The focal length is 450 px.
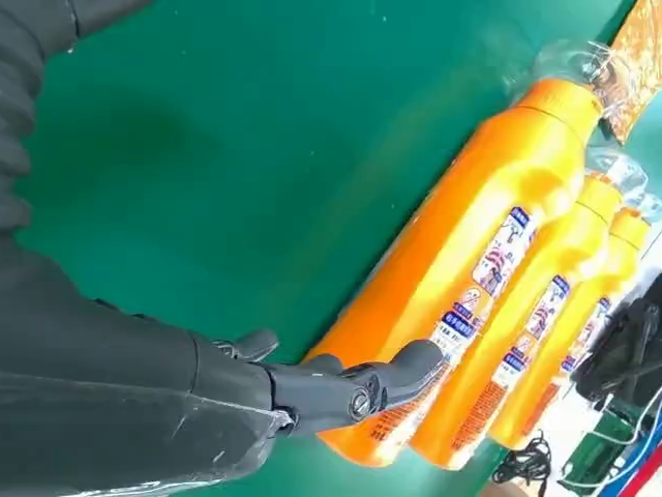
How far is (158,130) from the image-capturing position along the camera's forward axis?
0.580 feet

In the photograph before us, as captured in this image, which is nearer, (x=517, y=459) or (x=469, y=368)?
(x=469, y=368)

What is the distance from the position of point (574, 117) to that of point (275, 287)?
0.21 m

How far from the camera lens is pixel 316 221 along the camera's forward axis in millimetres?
249

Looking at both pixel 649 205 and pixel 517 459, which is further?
pixel 517 459

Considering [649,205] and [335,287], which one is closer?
[335,287]

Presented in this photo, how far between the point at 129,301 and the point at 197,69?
4.10 inches

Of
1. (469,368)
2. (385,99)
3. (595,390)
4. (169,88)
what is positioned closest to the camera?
(169,88)

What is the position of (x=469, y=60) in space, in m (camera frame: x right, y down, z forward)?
(0.083, -0.112, 0.266)

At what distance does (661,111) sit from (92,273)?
0.56 metres

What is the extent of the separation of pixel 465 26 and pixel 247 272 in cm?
18.4

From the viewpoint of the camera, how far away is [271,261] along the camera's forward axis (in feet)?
0.80

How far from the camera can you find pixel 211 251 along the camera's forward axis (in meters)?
0.22

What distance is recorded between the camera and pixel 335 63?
21.2 cm

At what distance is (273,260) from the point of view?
0.24 meters

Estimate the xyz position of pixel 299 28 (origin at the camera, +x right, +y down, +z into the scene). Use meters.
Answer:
(-0.014, -0.095, 0.194)

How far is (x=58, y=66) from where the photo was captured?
0.15 metres

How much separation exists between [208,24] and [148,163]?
0.192 feet

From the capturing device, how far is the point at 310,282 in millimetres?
268

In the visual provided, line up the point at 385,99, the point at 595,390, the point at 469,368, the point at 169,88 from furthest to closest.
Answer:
the point at 595,390, the point at 469,368, the point at 385,99, the point at 169,88

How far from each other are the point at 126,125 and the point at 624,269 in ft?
1.46

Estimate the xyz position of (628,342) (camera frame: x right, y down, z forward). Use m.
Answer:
(0.457, 0.144, 0.676)

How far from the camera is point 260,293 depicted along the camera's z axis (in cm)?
24.7
